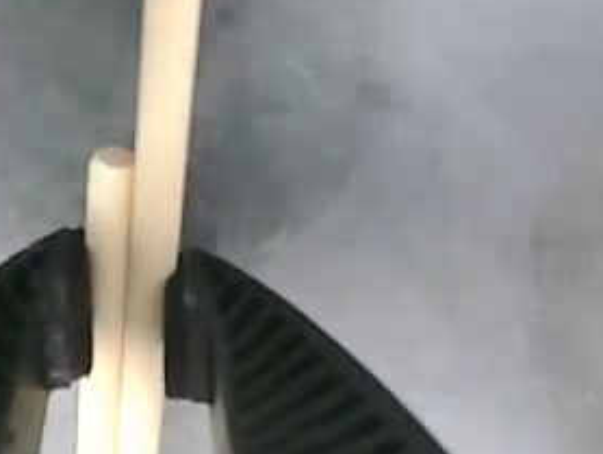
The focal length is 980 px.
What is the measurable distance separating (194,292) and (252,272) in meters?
0.020

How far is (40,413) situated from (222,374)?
2.1 cm

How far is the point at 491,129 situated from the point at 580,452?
0.060m

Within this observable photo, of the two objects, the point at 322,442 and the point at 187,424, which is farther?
the point at 187,424

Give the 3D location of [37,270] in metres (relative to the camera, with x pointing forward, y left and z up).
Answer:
(0.112, 0.030, -0.005)

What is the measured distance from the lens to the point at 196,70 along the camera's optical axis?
0.116 metres

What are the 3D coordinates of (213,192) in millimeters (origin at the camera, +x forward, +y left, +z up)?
(127, 11, 4)

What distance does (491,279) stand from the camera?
0.137 m

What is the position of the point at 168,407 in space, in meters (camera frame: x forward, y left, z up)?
(0.147, 0.020, -0.026)

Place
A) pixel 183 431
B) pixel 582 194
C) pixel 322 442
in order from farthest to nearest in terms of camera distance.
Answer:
pixel 183 431 > pixel 582 194 > pixel 322 442

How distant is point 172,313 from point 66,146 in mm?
25

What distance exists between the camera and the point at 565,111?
122 millimetres

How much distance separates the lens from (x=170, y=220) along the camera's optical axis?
0.121m

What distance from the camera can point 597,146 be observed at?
0.412ft

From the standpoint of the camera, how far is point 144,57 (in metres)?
0.112

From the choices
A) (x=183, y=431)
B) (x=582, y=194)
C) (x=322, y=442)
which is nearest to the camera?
(x=322, y=442)

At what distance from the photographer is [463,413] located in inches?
5.99

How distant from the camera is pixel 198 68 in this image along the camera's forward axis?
0.116m

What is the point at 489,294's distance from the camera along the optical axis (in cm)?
13.9

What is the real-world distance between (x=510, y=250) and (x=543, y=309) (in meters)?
0.012

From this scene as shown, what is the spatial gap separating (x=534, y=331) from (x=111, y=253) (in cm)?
6.1
